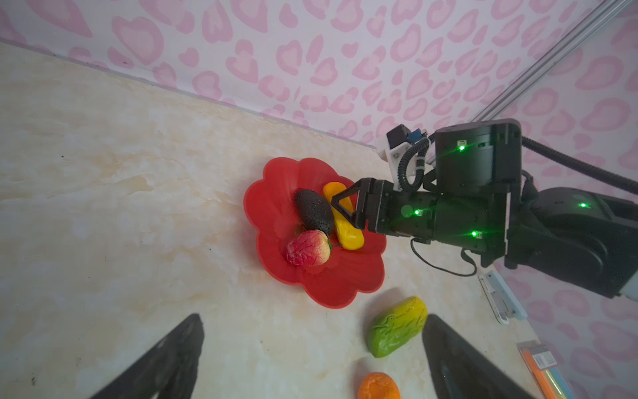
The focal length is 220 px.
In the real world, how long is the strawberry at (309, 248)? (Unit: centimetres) 6.9 cm, roughly.
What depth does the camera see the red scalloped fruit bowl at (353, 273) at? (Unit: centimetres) Roughly 36.8 cm.
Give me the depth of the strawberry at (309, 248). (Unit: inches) Somewhere near 13.0 in.
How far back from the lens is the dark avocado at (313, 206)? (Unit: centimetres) The camera is 37.3 cm from the dark avocado at (313, 206).
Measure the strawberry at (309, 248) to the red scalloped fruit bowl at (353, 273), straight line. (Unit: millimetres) Best guess: 94 mm.
